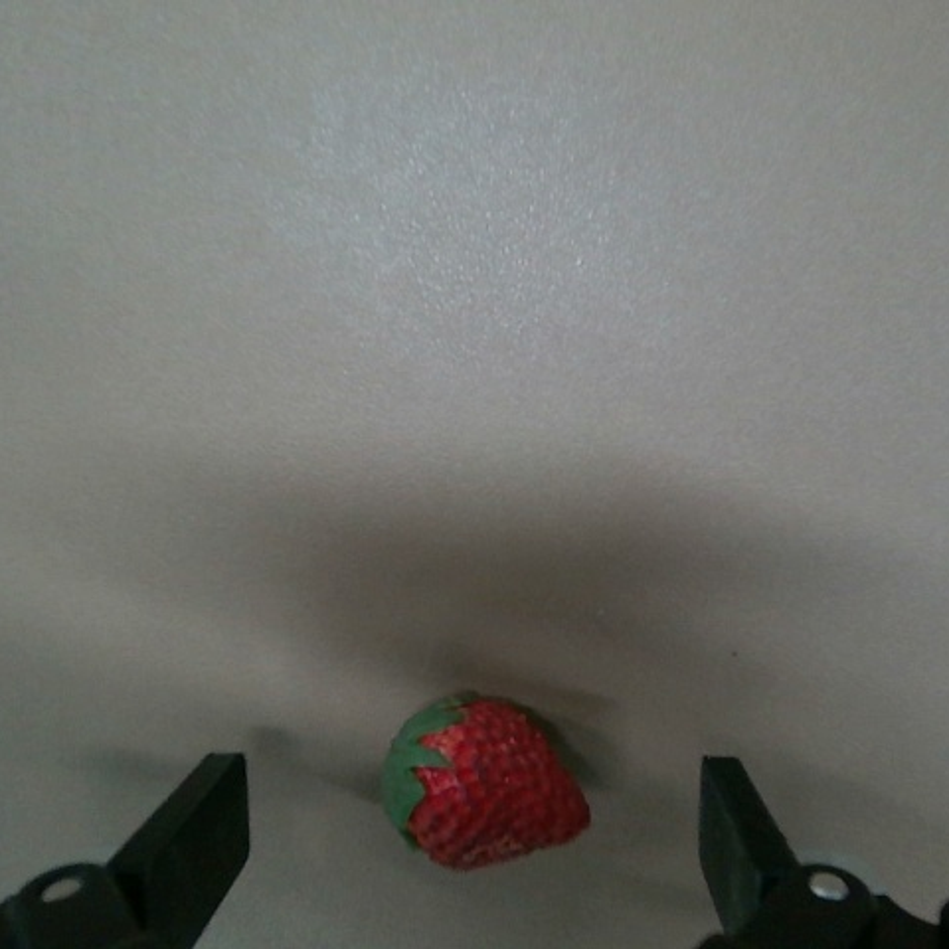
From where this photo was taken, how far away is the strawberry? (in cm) 14.3
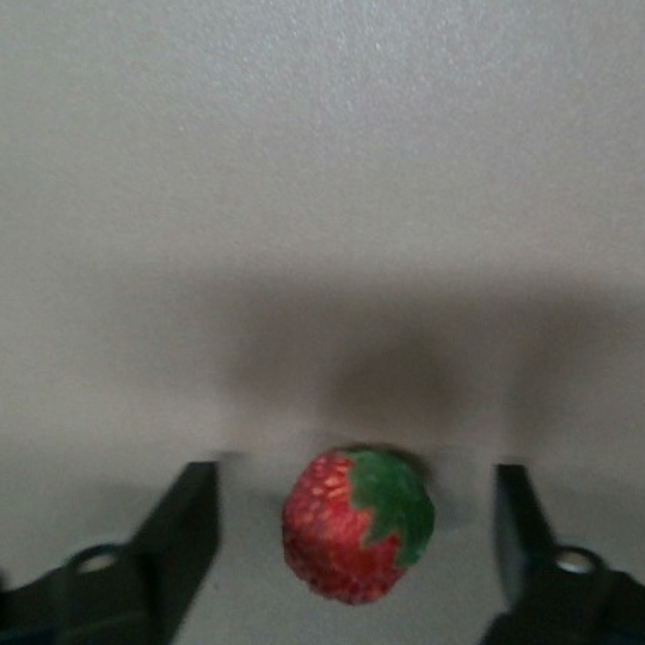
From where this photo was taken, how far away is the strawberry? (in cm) 14.1
